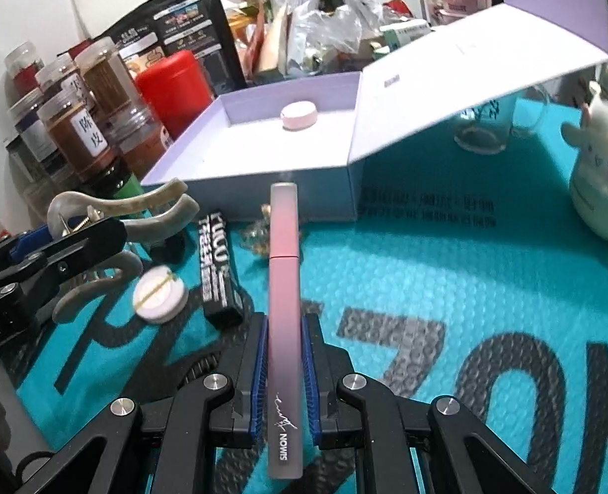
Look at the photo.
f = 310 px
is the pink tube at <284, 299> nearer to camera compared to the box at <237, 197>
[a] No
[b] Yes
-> b
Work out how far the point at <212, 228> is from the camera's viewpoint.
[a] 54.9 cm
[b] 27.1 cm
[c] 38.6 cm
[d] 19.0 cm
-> b
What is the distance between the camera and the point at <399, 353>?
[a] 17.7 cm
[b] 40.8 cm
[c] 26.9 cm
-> a
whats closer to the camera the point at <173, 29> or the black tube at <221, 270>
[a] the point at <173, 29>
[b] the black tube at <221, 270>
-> b
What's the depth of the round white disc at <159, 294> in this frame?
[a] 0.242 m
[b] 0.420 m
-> a
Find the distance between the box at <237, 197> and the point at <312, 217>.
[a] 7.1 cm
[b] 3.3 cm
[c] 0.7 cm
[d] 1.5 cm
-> a
